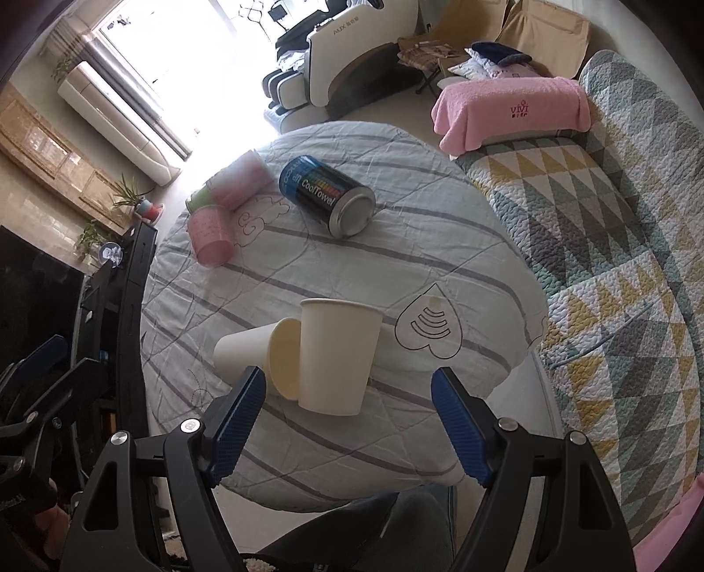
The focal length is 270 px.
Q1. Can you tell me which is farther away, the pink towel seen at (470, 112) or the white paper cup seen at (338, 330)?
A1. The pink towel

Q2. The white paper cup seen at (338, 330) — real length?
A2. Around 3.6 inches

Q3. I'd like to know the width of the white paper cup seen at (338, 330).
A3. Around 2.3 inches

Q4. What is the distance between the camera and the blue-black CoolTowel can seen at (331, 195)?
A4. Around 10.1 inches

